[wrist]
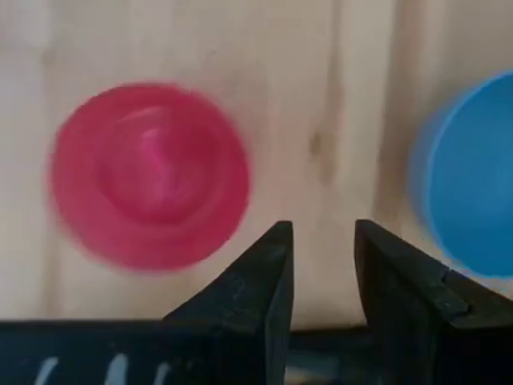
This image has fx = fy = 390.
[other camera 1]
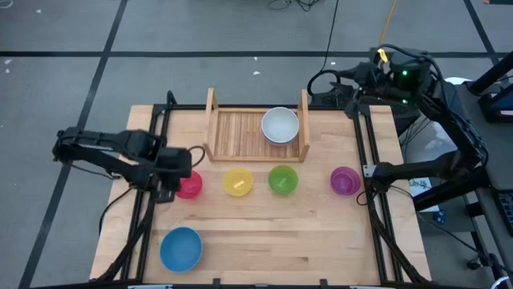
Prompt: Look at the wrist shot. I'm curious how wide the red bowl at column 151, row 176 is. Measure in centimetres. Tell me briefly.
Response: 13.6 cm

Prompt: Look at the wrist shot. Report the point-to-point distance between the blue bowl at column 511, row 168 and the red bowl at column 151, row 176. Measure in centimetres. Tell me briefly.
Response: Somewhere around 30.7 cm.

